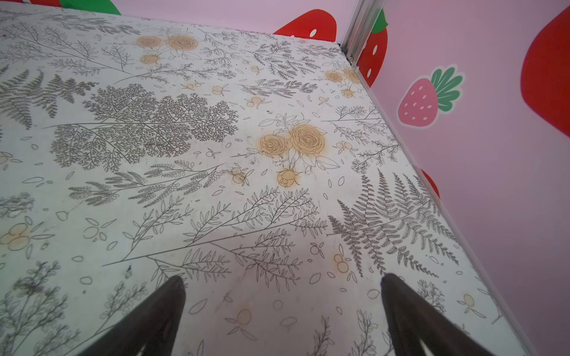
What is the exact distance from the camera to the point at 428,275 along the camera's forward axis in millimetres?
168

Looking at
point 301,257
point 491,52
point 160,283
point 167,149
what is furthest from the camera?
point 491,52

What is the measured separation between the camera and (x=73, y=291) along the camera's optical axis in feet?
0.393

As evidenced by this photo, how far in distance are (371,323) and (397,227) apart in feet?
0.274

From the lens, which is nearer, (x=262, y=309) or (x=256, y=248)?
(x=262, y=309)

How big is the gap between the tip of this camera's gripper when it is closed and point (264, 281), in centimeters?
5.3

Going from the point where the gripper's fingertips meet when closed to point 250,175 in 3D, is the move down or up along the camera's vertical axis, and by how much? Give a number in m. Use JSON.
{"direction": "up", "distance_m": 0.050}

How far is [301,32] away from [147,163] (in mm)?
339

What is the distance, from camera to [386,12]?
347 mm

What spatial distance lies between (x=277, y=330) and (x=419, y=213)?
172 millimetres

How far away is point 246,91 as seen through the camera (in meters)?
0.252

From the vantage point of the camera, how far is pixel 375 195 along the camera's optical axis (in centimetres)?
20.4

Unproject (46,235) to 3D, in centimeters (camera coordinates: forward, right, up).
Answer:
(13.2, -15.6, -3.8)

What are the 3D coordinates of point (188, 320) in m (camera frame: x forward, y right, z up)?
(0.123, -0.057, -0.084)

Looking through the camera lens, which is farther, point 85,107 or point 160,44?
point 160,44

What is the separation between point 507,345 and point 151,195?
29.4cm

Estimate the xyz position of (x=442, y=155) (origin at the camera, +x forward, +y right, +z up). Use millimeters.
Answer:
(266, 215, 23)

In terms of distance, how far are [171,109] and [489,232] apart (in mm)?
367

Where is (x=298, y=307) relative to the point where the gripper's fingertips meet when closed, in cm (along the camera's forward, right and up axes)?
(4.3, 1.1, -3.5)

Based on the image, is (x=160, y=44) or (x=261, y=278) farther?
(x=160, y=44)

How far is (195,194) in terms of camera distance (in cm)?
16.7

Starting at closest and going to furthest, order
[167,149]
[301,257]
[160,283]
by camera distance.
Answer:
[160,283] < [301,257] < [167,149]

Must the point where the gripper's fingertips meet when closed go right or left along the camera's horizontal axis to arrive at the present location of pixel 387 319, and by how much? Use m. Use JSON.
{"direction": "right", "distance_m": 0.048}

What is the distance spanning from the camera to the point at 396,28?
0.332 meters

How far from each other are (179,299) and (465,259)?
9.33 inches

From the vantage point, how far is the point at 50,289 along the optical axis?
119mm

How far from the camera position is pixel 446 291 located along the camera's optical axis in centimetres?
16.4
